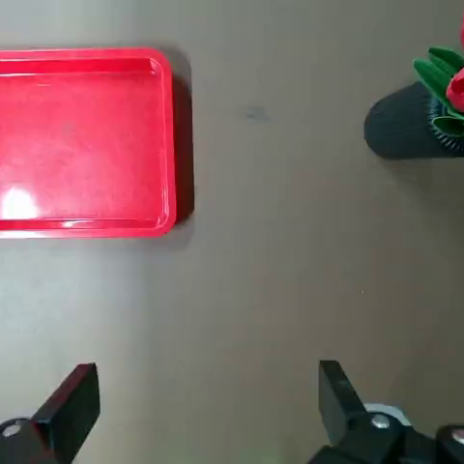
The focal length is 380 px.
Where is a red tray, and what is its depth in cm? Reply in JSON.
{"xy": [60, 134], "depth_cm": 55.9}
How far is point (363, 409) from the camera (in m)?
0.11
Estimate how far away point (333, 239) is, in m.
0.58
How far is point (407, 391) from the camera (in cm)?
62.1
